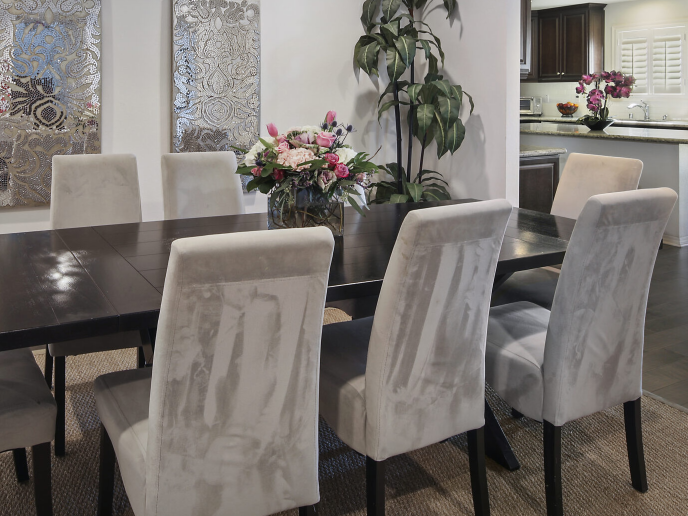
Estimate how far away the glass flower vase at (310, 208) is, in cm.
261.1
